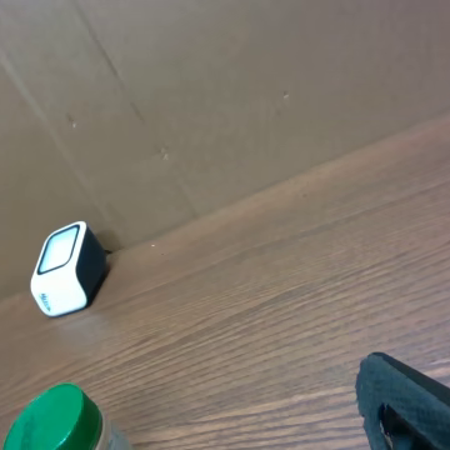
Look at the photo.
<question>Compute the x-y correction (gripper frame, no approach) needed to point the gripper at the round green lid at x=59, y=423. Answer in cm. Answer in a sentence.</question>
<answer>To center the round green lid at x=59, y=423 on the tool axis, the gripper moves 7.2 cm left and 16.3 cm down.</answer>
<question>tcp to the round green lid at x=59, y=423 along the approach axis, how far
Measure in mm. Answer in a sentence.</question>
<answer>In the gripper's forward direction, the gap from the tips to the round green lid at x=59, y=423 measures 118 mm.</answer>
